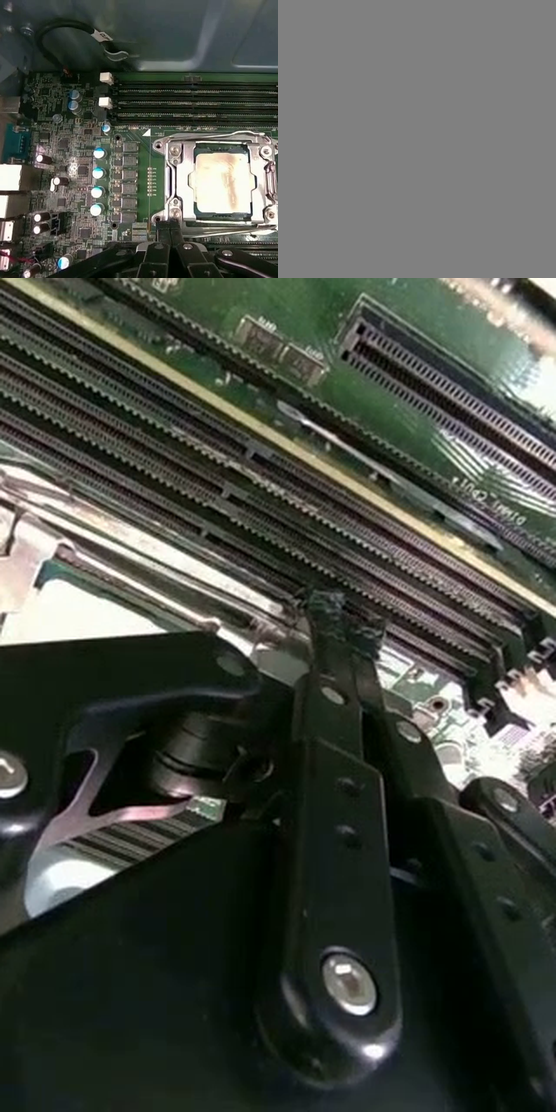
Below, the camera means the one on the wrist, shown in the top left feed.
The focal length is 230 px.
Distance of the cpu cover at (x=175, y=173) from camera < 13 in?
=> yes
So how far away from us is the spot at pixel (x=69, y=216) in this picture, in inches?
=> ~6.8 in
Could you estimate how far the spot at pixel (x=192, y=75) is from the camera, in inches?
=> ~7.4 in
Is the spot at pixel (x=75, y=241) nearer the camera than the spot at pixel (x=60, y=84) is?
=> yes
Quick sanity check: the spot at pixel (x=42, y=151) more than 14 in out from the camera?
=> no
